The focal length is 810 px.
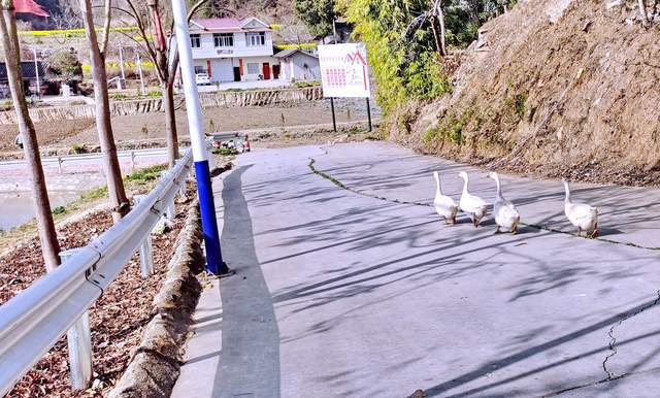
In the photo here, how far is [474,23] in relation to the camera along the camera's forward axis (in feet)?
84.9

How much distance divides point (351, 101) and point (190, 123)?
167ft

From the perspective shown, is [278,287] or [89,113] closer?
[278,287]

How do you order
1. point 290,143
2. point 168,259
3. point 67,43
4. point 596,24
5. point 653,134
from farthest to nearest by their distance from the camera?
1. point 67,43
2. point 290,143
3. point 596,24
4. point 653,134
5. point 168,259

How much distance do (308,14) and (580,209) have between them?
2760 inches

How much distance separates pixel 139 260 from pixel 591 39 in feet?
32.8

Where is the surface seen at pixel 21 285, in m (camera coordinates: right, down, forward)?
(-4.02, 1.12, 10.48)

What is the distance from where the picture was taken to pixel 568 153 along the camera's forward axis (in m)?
13.8

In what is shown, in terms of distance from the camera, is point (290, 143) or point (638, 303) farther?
point (290, 143)

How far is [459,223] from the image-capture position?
32.4 feet

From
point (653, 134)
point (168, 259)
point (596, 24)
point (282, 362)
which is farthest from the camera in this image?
point (596, 24)

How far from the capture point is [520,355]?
5078 mm

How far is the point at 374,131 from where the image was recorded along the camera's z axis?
2812 centimetres

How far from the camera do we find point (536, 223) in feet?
30.9

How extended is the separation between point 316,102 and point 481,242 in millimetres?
53590

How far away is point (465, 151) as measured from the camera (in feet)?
58.2

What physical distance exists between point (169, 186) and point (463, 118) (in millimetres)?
9068

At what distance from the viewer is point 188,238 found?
9.70 meters

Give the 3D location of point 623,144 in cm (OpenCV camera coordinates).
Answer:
(463, -85, 1271)

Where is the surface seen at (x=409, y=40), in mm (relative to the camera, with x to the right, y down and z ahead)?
(2369, -4693, 23875)

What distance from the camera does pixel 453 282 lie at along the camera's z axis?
7.11 metres

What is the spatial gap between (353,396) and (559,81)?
12.2 meters

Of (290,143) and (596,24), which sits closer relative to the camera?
(596,24)
